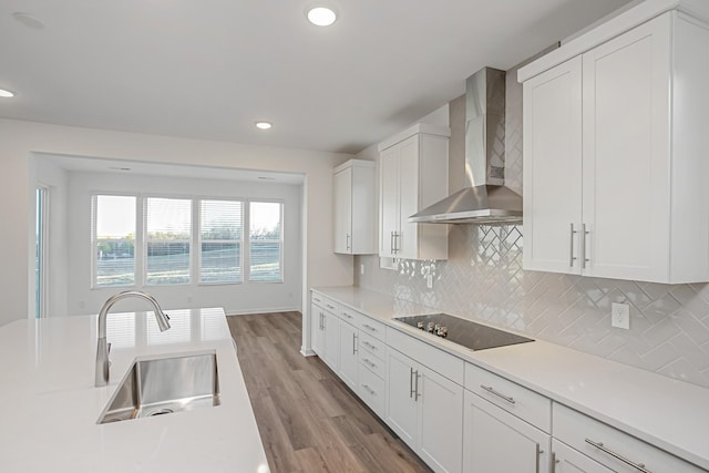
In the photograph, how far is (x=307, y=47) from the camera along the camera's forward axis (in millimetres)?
2209

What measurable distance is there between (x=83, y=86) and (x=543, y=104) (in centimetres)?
318

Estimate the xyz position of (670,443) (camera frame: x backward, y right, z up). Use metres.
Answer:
(-1.11, 0.96, -0.63)

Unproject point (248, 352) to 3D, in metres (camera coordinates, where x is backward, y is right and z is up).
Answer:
(-4.81, -1.38, -1.52)

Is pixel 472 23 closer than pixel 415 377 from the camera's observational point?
Yes

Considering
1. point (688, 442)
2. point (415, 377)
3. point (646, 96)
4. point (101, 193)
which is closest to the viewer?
point (688, 442)

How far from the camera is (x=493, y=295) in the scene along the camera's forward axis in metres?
2.60

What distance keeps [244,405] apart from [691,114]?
1995 millimetres

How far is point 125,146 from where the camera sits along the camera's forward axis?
3.87m

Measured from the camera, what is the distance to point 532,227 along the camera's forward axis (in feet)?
6.41

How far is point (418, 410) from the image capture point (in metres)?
2.38

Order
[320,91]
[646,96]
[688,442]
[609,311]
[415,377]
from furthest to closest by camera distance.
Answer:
[320,91], [415,377], [609,311], [646,96], [688,442]

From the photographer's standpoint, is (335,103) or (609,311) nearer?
(609,311)

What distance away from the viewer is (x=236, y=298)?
7.20 m

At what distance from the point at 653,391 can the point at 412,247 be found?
6.08ft

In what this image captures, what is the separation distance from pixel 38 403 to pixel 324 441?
1881 millimetres

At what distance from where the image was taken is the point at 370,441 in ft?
8.80

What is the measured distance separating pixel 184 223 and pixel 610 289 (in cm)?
676

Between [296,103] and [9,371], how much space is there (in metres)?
2.52

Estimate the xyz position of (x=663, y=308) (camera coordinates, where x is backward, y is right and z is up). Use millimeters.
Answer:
(-1641, 1376, -321)

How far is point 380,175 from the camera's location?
3617mm

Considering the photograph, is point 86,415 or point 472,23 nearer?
point 86,415

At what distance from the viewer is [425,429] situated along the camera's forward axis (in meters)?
2.30
